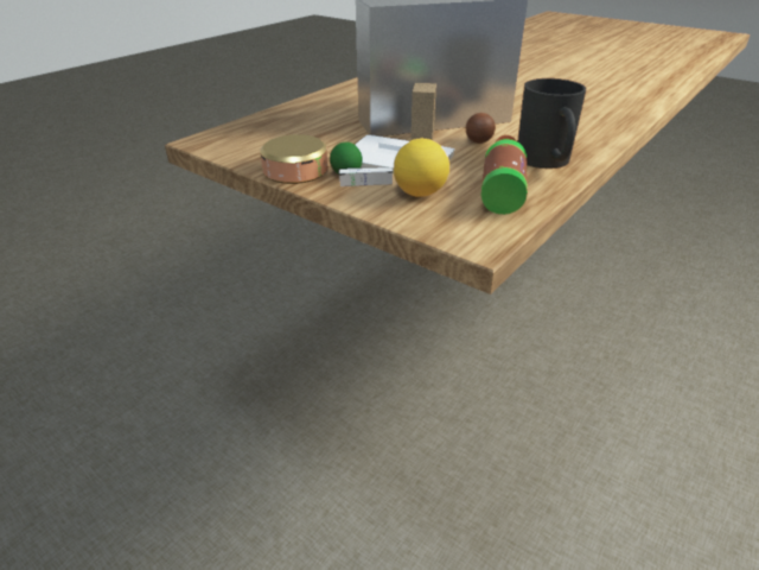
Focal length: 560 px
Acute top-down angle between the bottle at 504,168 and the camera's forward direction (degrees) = 11 deg
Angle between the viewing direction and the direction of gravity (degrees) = 54 deg
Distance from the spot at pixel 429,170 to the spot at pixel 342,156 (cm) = 12.4 centimetres
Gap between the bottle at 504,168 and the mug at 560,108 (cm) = 1.1 centimetres
